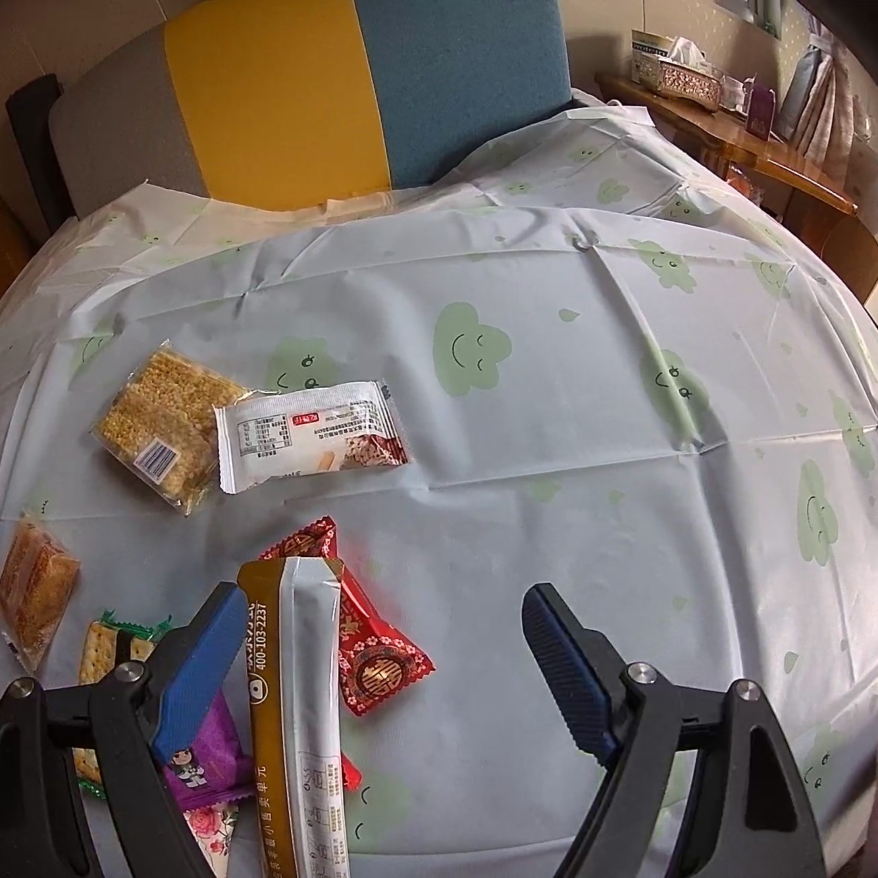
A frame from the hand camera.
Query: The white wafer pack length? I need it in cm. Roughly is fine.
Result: 9 centimetres.
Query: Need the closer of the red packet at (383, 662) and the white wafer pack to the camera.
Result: The red packet.
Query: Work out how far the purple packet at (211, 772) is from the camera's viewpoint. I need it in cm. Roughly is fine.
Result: 12 centimetres.
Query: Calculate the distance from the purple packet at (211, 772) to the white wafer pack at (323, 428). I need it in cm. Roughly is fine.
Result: 16 centimetres.
